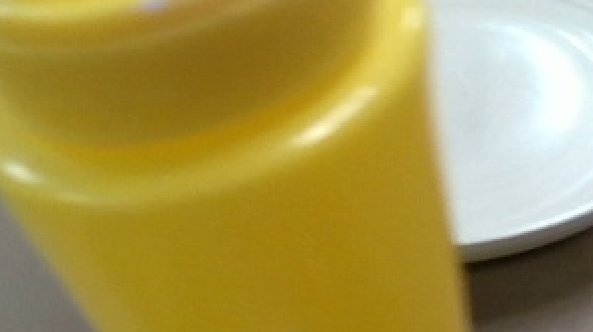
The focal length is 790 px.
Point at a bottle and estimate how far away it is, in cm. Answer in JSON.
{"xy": [197, 122], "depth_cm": 6.6}
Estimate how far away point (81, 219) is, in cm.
6.3
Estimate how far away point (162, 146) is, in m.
0.07
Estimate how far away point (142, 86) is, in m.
0.07
